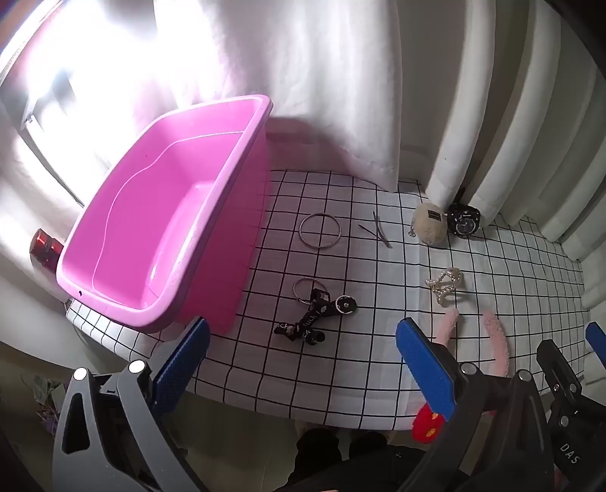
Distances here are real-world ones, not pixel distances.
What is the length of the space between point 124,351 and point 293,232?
37.7 cm

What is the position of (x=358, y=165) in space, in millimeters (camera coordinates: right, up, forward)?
(101, 163, 404)

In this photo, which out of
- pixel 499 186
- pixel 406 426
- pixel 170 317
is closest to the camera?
pixel 170 317

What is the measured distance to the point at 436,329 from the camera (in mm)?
294

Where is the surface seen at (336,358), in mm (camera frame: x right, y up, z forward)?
(44, -142, 291)

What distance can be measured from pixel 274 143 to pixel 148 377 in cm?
45.0

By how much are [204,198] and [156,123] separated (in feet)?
0.63

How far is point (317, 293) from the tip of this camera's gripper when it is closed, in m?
0.18

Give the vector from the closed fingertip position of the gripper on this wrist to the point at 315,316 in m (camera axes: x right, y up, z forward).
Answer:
(0.015, -0.048, 0.166)

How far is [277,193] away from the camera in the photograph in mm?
440

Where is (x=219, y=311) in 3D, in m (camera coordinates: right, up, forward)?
(-0.105, -0.073, 0.272)

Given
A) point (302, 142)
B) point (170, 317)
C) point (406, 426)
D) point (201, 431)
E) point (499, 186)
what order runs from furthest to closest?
point (201, 431) > point (302, 142) > point (499, 186) > point (406, 426) > point (170, 317)

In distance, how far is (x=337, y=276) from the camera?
1.144ft

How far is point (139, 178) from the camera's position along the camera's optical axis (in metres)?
0.32

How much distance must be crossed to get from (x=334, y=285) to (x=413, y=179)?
0.29m

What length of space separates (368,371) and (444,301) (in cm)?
16.1

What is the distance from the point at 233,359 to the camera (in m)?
0.30

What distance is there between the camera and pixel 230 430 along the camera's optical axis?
0.80 meters

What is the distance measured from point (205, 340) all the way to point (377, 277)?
28.9 cm

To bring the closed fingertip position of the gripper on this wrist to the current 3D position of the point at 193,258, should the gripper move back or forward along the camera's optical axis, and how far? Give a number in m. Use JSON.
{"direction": "forward", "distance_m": 0.036}

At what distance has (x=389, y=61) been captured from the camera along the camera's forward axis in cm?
19.7

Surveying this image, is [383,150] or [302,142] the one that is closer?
[383,150]

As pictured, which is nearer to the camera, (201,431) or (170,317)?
(170,317)

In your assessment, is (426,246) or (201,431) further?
(201,431)

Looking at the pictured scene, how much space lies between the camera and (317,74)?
29.7 cm

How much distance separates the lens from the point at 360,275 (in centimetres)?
34.7

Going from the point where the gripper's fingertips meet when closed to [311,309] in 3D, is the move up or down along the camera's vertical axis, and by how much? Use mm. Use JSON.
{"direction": "down", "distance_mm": 37}
